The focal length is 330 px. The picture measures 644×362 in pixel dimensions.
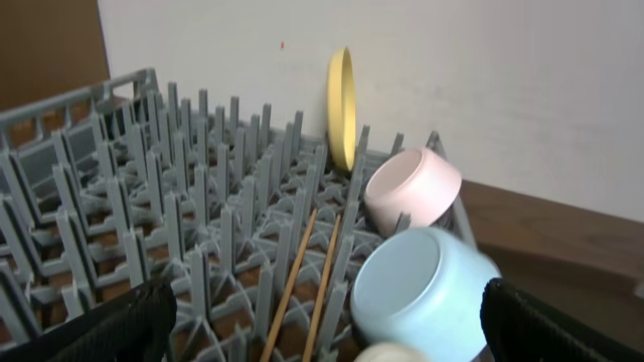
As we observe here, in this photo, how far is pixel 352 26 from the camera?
0.529 m

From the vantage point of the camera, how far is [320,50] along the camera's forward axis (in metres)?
0.556

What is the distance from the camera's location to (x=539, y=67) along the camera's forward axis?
1.657ft

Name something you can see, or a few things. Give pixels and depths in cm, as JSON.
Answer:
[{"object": "blue bowl", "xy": [421, 287], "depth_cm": 22.2}]

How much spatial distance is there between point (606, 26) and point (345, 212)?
1.528ft

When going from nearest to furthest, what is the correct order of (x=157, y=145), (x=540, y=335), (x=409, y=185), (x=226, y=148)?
1. (x=540, y=335)
2. (x=409, y=185)
3. (x=226, y=148)
4. (x=157, y=145)

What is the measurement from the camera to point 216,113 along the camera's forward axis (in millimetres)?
484

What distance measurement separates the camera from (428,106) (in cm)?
56.3

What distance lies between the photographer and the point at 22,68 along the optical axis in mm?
484

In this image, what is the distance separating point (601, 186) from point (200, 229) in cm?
66.6

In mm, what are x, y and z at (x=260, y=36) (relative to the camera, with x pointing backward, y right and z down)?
(-564, -112, -252)

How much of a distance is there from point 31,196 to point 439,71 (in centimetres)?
56.3

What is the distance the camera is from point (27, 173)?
1.205ft

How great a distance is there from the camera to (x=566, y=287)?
40.6cm

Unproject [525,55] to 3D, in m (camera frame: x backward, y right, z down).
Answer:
(-0.500, 0.311, -0.195)

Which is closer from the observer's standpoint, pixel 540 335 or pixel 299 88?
pixel 540 335

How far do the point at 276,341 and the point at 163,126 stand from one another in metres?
0.321

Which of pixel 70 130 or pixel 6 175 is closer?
pixel 6 175
